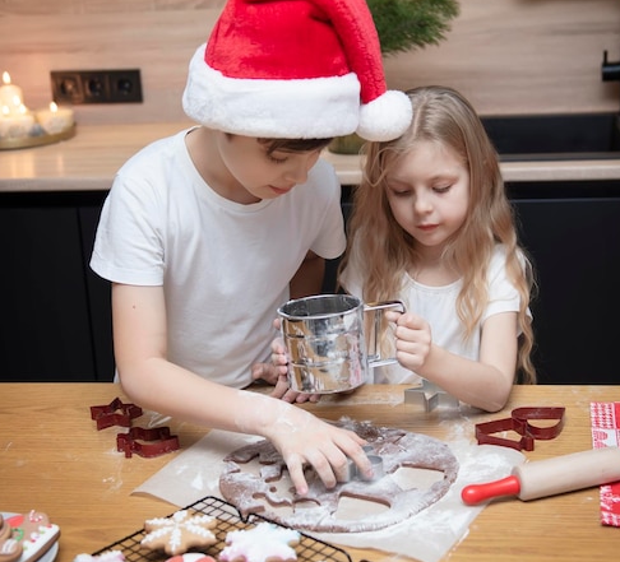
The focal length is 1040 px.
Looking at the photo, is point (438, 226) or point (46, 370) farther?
point (46, 370)

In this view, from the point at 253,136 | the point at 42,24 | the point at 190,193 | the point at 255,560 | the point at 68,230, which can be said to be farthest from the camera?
the point at 42,24

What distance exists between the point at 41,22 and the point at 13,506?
1809 mm

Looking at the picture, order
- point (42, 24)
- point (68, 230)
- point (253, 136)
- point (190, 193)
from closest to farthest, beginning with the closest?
1. point (253, 136)
2. point (190, 193)
3. point (68, 230)
4. point (42, 24)

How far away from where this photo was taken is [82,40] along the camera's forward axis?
2.58 meters

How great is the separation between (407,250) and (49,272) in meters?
0.94

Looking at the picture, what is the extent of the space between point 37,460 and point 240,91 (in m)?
0.46

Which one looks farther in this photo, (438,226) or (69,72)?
(69,72)

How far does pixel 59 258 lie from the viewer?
217 centimetres

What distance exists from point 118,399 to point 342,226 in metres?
0.44

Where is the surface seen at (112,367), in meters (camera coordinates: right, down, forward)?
(-0.42, 0.19, 2.24)

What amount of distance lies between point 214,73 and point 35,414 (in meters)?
0.47

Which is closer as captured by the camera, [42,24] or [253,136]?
[253,136]

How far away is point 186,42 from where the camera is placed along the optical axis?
8.33ft

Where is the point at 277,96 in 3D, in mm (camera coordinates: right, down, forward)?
(-34, -192, 1081)

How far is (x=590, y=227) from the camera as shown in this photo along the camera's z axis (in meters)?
2.02

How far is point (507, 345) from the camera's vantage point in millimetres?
1352

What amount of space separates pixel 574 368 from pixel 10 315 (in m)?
1.19

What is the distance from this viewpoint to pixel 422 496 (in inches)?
40.1

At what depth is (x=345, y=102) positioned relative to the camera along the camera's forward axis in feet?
3.61

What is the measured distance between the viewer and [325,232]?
1.51 metres

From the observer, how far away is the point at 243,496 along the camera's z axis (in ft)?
3.41

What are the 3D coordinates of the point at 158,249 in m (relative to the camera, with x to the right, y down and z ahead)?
(-0.19, -0.04, 1.31)
